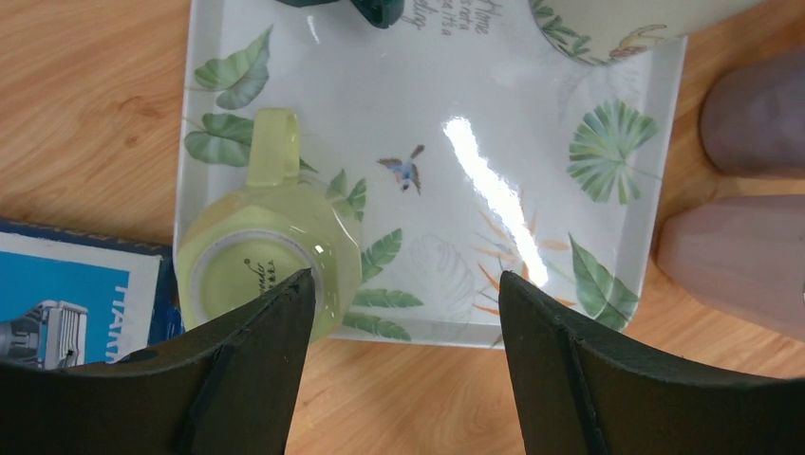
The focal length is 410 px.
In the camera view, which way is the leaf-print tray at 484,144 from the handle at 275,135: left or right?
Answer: right
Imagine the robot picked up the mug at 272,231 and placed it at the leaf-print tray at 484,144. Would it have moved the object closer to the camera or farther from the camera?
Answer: farther
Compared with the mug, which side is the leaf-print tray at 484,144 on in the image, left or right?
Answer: right
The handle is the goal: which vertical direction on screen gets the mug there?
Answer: up
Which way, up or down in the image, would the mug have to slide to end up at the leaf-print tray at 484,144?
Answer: up
